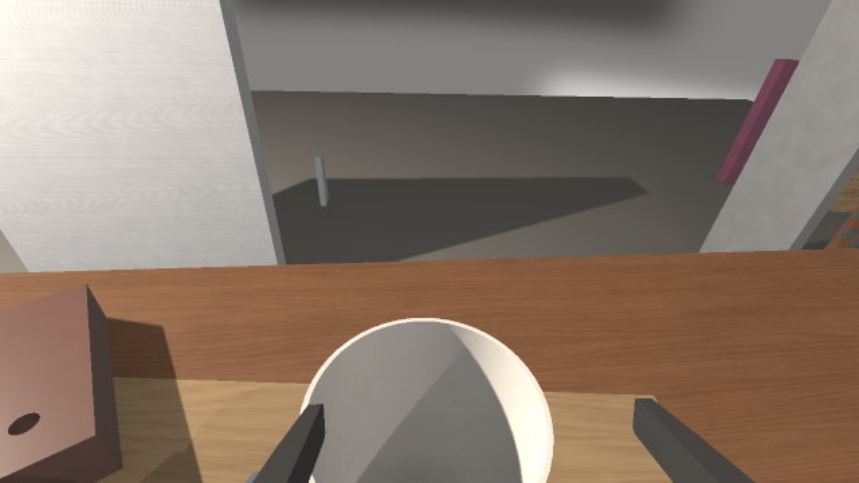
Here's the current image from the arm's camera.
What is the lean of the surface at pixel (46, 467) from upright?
1 degree
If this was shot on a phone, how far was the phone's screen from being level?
56 degrees
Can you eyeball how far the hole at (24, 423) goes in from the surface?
0.3 in
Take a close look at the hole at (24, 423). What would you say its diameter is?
0.5 in
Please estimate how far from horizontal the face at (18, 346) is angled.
0 degrees
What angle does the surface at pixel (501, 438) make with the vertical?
1 degree
